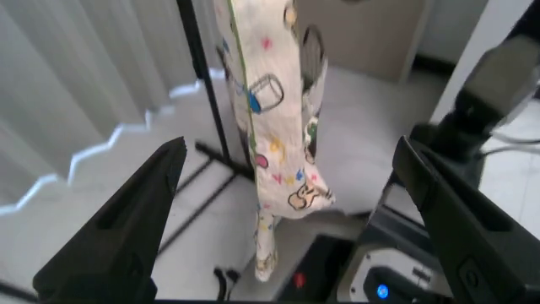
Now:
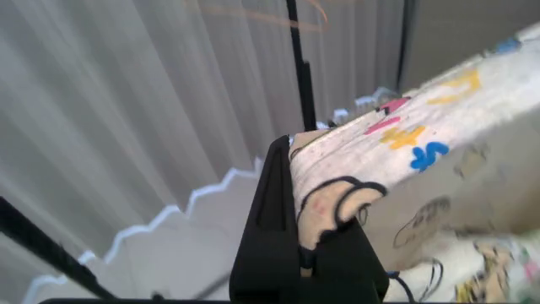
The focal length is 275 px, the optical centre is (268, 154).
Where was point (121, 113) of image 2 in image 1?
out of view
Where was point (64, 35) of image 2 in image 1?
out of view
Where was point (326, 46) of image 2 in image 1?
out of view
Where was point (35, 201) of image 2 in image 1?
out of view
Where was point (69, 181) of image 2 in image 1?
out of view
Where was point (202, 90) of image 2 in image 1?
[58, 25]
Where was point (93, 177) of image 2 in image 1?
out of view
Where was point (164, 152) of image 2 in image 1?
[17, 107]
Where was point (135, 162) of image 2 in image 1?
out of view
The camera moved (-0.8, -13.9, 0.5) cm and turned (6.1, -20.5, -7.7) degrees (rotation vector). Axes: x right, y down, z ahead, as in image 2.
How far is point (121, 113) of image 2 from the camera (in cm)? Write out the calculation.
In image 1: out of view, so can't triangulate
Estimated depth ≈ 108.0 cm
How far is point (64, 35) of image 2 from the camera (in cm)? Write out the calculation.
In image 1: out of view, so can't triangulate
Estimated depth ≈ 88.2 cm
